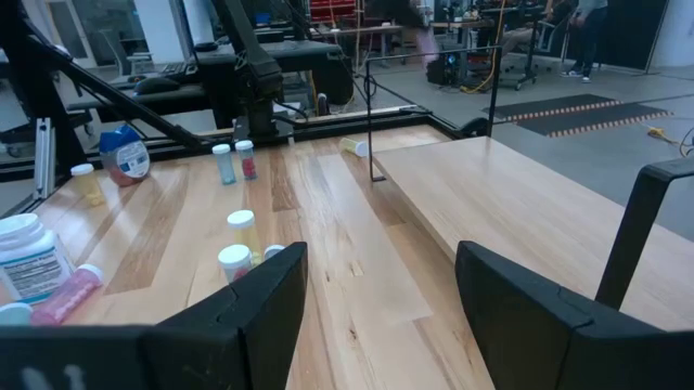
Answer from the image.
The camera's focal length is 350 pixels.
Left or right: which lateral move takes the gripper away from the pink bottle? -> Right
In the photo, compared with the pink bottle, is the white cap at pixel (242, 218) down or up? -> Up
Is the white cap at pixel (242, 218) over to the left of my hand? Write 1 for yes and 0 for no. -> 1
